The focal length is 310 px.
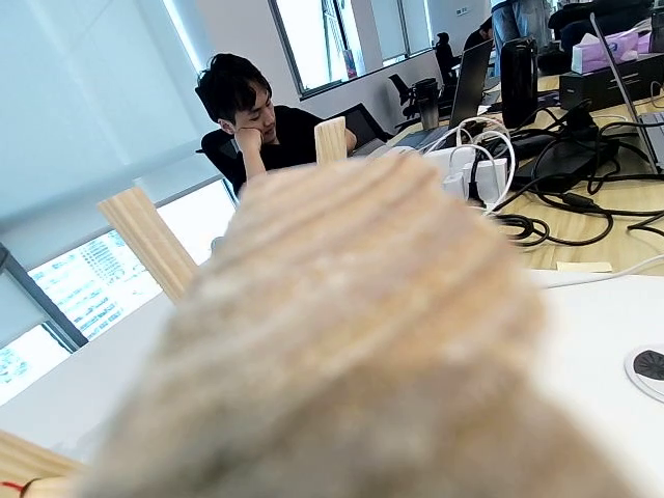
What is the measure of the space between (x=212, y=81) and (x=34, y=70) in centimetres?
74.1

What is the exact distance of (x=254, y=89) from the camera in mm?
1022

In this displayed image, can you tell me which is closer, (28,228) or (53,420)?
(53,420)

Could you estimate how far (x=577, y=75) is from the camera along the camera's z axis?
85.5cm

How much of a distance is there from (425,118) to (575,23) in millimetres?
779

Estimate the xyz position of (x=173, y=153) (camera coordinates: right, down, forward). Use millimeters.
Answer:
(-794, -574, 1590)

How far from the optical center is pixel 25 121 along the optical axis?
1125 mm

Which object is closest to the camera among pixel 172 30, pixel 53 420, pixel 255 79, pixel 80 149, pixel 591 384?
pixel 591 384

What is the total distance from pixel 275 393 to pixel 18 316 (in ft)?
5.09

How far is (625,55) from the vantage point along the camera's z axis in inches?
31.02

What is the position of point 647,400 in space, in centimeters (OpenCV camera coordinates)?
(22.8, 9.7, 22.2)

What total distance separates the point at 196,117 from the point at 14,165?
0.82 metres

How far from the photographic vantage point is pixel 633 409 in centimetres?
22.1

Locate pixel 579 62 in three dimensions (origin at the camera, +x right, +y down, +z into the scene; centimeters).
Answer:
(67.5, -55.6, 84.7)

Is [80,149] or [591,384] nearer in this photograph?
[591,384]

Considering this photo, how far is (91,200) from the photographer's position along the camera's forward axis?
1321mm

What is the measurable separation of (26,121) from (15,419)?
1218 millimetres

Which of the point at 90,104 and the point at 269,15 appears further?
the point at 269,15

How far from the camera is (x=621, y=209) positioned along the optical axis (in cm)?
43.3

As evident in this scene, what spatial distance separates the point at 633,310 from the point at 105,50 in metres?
1.87

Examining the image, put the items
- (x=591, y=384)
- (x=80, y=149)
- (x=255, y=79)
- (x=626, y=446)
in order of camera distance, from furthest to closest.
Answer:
(x=80, y=149) > (x=255, y=79) > (x=591, y=384) > (x=626, y=446)

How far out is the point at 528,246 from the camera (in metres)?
0.42

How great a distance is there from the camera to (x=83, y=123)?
1276mm
